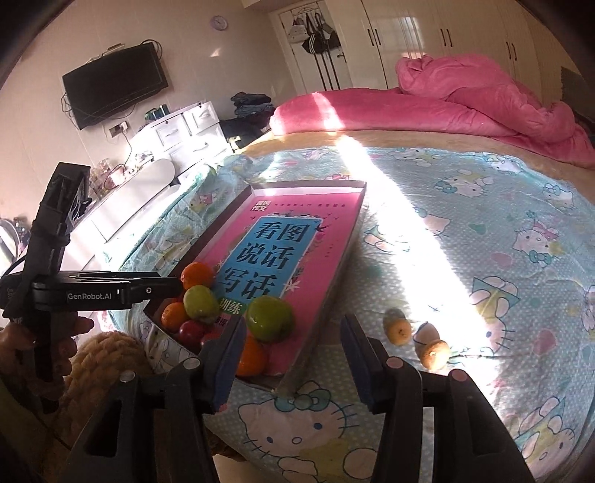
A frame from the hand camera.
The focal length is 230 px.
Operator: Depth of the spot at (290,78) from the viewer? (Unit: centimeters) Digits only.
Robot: 258.4
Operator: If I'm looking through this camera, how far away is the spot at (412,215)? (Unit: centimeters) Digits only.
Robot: 29.3
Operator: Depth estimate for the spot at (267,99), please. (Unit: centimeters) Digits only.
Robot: 190.6
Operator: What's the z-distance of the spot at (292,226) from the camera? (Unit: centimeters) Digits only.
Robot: 33.6
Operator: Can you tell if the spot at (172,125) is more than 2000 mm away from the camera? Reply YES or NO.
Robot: NO
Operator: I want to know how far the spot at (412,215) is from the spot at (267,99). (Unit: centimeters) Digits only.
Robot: 230.1
